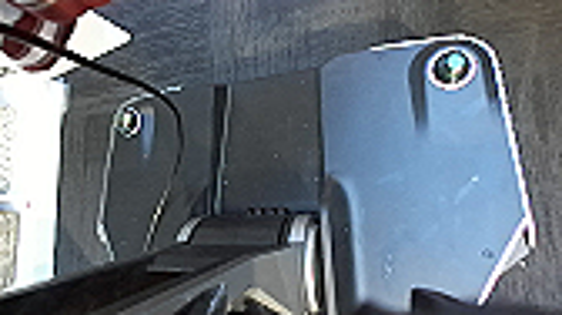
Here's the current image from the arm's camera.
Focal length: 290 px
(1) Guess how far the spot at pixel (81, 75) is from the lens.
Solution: It's about 39.1 inches away.
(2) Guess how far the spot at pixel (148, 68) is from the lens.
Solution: It's about 35.5 inches away.
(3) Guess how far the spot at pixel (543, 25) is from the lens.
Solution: It's about 22.9 inches away.
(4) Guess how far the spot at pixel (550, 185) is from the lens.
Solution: It's about 22.0 inches away.
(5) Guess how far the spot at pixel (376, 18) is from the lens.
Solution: It's about 27.4 inches away.
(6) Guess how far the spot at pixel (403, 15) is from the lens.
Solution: It's about 26.6 inches away.
